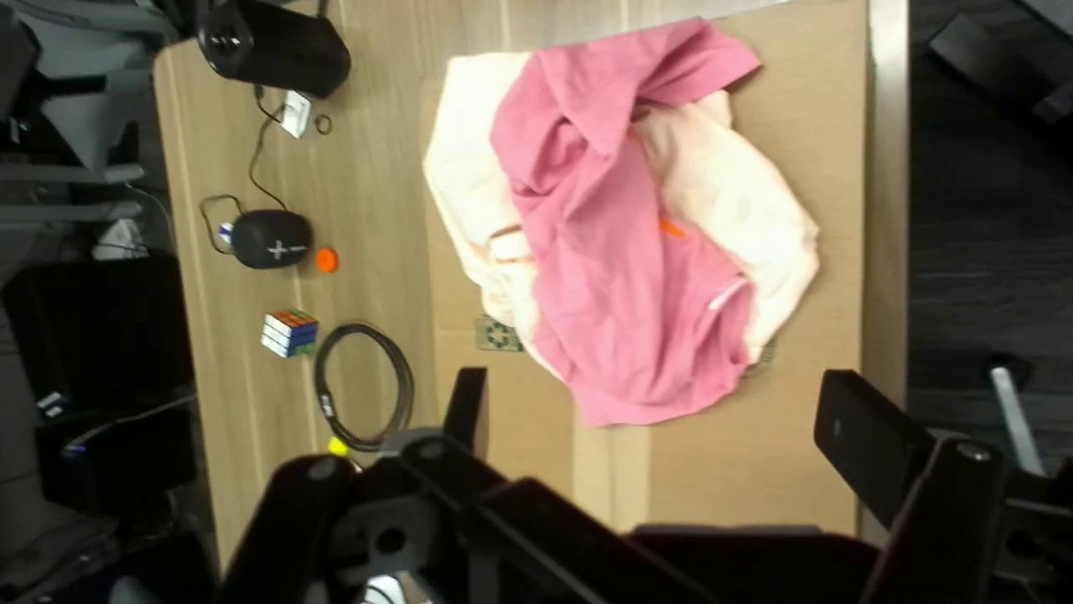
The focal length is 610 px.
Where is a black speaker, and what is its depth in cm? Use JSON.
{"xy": [271, 239], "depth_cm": 95.2}
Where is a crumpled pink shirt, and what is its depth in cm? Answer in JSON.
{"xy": [612, 293], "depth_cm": 41.1}
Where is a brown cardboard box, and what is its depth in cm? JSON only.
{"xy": [738, 478], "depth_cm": 45.5}
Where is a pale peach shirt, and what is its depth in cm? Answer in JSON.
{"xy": [742, 188], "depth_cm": 40.4}
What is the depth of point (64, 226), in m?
2.75
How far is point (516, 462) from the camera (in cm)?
55.3
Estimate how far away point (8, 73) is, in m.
1.35
